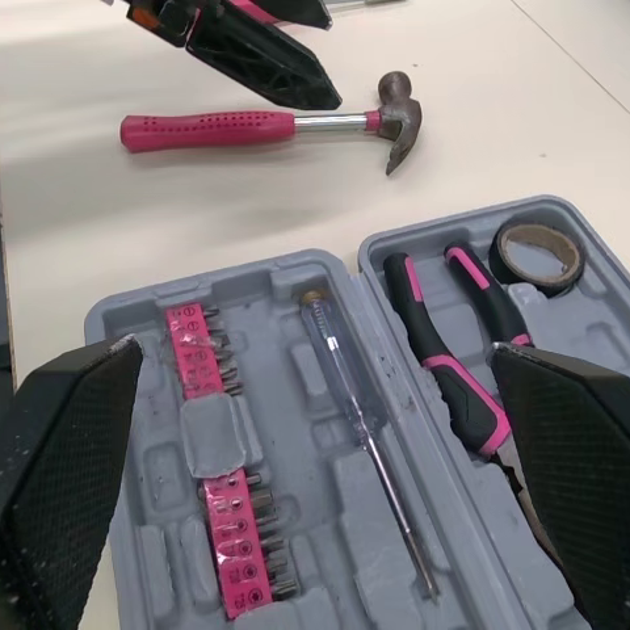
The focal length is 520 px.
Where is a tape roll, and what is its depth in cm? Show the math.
Location: (532, 232)
Endpoints: (492, 242), (582, 271)
Size in pixels = √((582 − 492)² + (271 − 242)²) = 95 px
Physical size ≈ 4.4 cm
Distance = focal length × physical size / size in pixels = 520 × 4.4 / 95 = 24.1 cm
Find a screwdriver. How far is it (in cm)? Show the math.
Location: (322, 322)
Endpoints: (310, 291), (419, 574)
Size in pixels = √((419 − 310)² + (574 − 291)²) = 303 px
Physical size ≈ 12.4 cm
Distance = focal length × physical size / size in pixels = 520 × 12.4 / 303 = 21.3 cm
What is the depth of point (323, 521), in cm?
19.4
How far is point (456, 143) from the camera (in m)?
0.315
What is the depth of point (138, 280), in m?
0.264
